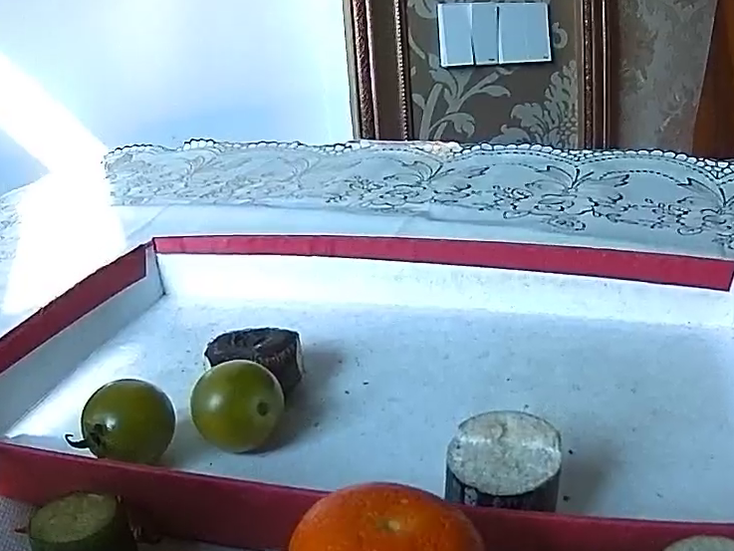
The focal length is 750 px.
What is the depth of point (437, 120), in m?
0.974
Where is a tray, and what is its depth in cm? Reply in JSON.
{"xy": [665, 374], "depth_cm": 29.7}
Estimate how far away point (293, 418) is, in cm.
28.9
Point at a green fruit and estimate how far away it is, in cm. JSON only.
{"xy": [239, 401], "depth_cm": 25.9}
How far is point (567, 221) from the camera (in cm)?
47.4
